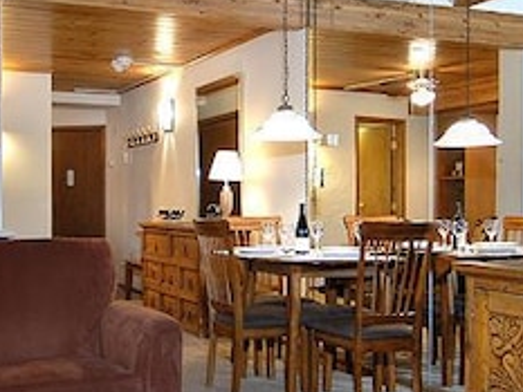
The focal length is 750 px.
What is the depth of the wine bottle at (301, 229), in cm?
450.4
